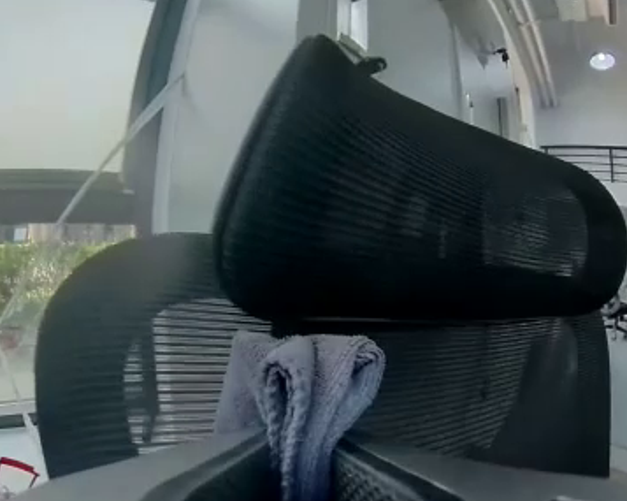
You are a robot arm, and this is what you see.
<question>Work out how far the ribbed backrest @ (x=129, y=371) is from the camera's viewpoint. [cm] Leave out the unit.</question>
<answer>11.2</answer>
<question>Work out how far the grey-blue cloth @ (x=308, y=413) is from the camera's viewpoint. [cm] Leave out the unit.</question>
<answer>7.8</answer>
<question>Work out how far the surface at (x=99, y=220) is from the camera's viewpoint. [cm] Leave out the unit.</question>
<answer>67.1</answer>
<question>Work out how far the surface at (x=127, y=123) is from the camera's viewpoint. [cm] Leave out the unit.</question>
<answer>75.7</answer>
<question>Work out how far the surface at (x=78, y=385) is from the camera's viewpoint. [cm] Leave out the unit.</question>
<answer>9.4</answer>
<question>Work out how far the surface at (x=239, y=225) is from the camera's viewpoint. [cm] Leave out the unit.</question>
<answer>10.1</answer>
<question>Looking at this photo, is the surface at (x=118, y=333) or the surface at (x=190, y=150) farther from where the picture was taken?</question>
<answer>surface at (x=190, y=150)</answer>
